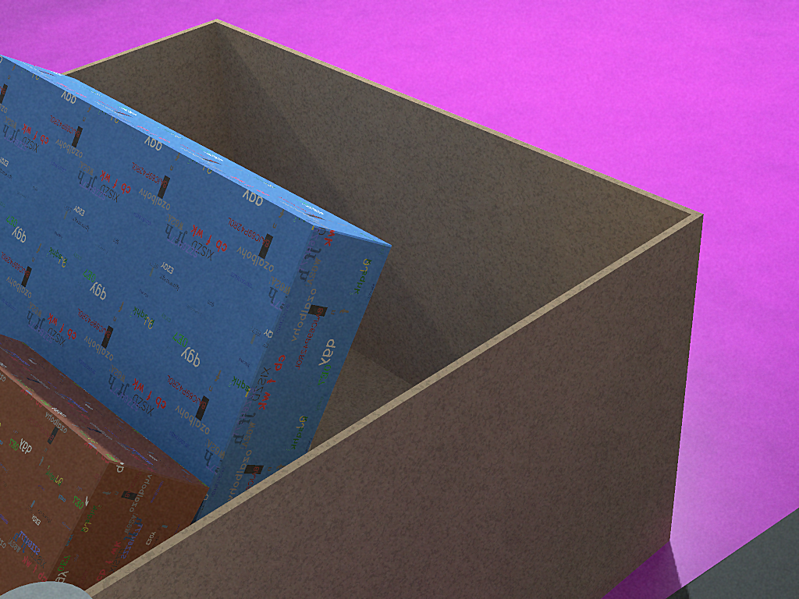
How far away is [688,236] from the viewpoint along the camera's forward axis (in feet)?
1.975

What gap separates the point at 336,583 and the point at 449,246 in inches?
11.64

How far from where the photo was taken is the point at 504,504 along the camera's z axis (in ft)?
1.897

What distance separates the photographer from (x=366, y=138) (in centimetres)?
77.5

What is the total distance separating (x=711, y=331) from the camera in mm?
896

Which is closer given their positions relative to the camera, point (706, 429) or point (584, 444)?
point (584, 444)

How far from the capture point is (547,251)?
0.694 m

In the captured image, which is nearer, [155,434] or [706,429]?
[155,434]

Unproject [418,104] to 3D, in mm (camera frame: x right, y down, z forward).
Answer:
(11, -114, 723)

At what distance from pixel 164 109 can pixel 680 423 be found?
1.339 feet

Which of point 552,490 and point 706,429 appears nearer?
point 552,490

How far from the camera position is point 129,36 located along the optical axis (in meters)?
1.429

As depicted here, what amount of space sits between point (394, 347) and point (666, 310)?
0.901 ft

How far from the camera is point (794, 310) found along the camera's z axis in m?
0.913

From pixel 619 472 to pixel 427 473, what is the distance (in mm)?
161

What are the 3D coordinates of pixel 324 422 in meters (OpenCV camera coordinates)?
(-0.050, 0.082, 0.826)

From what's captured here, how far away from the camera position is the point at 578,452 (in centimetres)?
60.9

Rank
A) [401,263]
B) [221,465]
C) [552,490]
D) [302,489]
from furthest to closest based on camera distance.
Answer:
[401,263] > [552,490] > [221,465] > [302,489]

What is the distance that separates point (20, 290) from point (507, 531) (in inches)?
11.56

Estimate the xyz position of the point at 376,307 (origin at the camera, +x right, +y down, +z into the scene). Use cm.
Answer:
(-1.6, 0.6, 84.8)

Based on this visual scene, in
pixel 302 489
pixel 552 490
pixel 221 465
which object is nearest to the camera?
pixel 302 489

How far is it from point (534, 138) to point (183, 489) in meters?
0.702

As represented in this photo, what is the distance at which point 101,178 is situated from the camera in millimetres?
641
